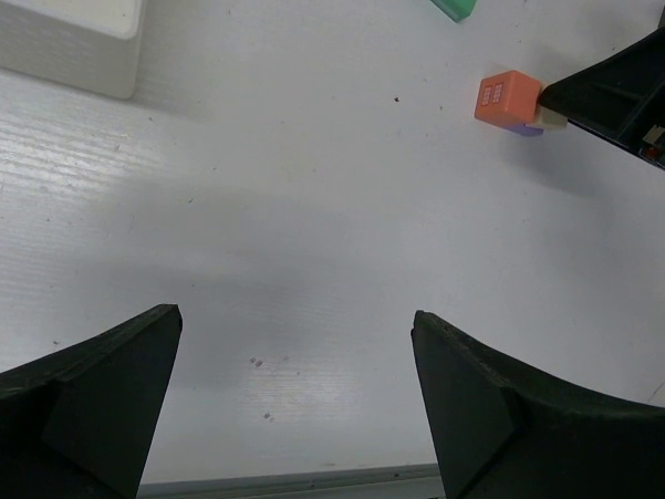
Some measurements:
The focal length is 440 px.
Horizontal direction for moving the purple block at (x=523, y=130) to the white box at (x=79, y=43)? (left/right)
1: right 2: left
2
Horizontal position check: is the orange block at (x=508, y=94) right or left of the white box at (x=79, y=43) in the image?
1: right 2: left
1
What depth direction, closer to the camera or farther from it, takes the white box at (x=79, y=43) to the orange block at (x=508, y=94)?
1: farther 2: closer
1
